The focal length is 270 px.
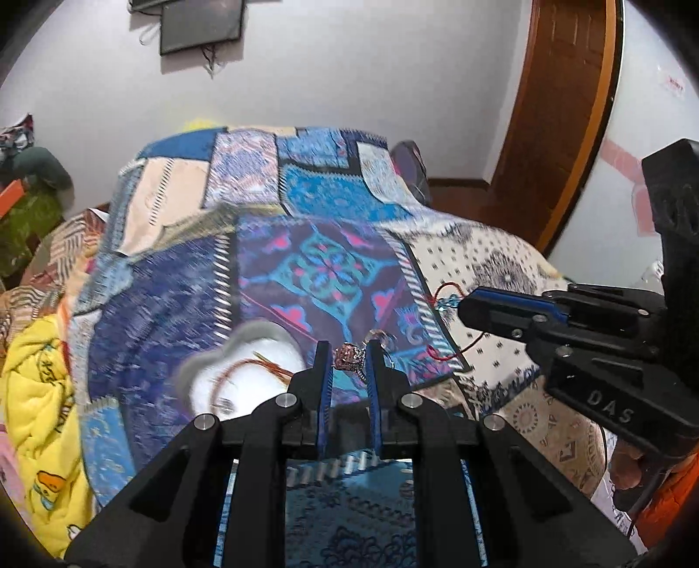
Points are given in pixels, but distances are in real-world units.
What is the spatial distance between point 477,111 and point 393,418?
2.145m

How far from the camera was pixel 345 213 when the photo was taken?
1.729 feet

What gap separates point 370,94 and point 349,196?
1083 millimetres

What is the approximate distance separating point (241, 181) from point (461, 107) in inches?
66.94

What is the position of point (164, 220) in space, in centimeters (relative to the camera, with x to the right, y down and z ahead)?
(-36.1, -11.8, 42.0)

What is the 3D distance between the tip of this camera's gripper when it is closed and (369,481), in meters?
0.105

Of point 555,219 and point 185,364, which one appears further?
point 555,219

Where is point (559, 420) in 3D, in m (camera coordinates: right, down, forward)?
(0.199, 0.133, 0.171)

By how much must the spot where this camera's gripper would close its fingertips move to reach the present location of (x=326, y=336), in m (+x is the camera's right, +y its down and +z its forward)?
(-0.022, 0.015, 0.110)

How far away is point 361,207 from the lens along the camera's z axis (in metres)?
0.565

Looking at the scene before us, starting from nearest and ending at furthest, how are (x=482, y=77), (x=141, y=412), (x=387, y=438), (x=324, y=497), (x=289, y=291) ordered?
(x=387, y=438), (x=324, y=497), (x=141, y=412), (x=289, y=291), (x=482, y=77)

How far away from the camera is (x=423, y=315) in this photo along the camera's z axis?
0.911ft

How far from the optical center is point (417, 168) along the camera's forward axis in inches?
56.92

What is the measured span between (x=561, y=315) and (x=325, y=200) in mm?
529

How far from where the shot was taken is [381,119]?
1395 mm

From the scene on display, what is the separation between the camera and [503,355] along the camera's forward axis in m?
0.232

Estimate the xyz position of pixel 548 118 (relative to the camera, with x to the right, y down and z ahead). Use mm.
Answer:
(1358, -1120, 1200)

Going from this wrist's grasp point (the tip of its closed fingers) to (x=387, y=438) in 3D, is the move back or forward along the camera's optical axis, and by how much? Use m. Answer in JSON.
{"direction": "back", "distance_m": 0.063}

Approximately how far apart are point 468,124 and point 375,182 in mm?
1502

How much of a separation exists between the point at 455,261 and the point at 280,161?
0.485 m

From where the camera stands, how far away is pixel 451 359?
24.1cm

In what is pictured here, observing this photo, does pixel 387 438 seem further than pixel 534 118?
No

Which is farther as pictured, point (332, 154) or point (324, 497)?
point (332, 154)

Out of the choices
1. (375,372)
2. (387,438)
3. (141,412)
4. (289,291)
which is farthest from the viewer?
(289,291)

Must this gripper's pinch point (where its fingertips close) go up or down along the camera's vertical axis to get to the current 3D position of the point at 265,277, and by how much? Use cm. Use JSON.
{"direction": "up", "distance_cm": 3.9}

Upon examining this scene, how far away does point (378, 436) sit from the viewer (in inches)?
2.78

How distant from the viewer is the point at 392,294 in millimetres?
282
